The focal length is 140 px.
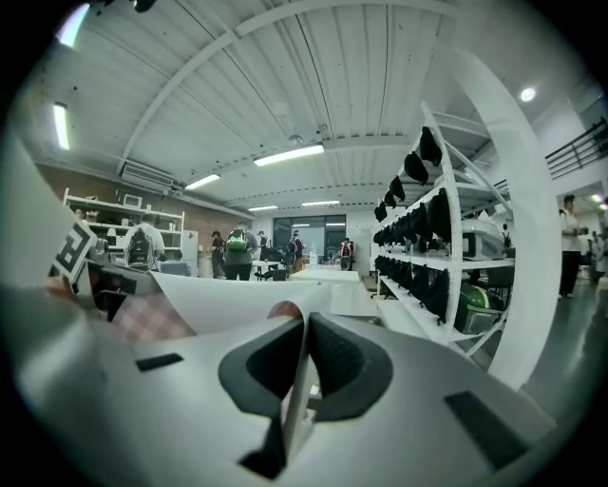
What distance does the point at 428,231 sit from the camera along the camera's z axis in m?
0.729

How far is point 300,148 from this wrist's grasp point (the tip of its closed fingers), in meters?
2.113

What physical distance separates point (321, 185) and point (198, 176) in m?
3.102

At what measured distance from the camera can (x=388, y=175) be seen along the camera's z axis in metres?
2.852

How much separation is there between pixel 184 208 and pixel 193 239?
97.7cm

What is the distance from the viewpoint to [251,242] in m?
2.183

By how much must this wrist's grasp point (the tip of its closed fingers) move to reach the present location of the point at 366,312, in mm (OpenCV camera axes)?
(948, 1069, 2068)

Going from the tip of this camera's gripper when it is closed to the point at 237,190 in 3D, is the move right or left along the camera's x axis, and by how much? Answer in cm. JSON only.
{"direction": "left", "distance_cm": 208.1}

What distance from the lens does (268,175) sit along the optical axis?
307.7cm

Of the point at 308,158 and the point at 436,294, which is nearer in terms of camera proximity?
the point at 436,294

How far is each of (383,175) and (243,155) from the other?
2.971 m

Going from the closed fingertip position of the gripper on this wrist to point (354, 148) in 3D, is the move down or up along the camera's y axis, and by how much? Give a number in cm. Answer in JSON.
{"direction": "up", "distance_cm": 150.8}

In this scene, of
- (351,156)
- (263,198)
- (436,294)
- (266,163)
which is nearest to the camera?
(436,294)

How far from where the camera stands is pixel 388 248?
195.5 centimetres

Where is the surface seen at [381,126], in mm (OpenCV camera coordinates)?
(1003, -1674, 1538)

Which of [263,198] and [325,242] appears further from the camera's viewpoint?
[325,242]

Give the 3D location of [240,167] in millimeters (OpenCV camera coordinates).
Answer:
(-1330, -1493, 2405)

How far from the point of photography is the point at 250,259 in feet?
7.177

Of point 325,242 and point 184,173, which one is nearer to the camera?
point 184,173

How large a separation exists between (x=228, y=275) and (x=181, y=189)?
2.949 m

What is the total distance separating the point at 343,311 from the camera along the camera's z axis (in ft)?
7.455

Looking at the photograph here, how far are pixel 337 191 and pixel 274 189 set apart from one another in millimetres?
1784

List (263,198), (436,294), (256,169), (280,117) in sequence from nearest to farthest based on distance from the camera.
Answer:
(436,294) < (280,117) < (256,169) < (263,198)

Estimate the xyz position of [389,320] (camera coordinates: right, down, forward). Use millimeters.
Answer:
(998, 931, 1530)

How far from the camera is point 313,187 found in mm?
3716

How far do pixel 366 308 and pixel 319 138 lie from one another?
2.952 m

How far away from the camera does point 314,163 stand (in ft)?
8.622
